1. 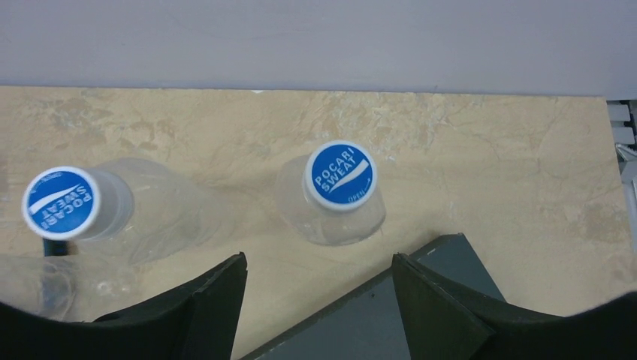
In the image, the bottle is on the left.
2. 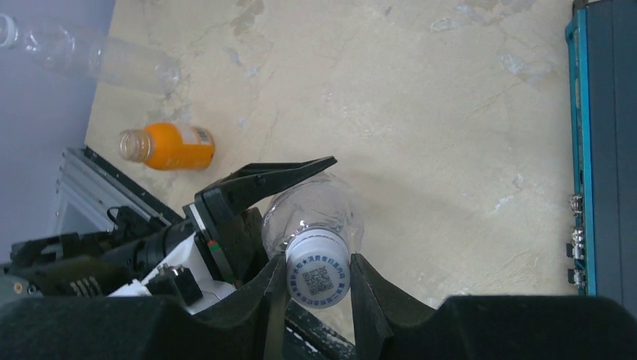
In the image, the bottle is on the left.
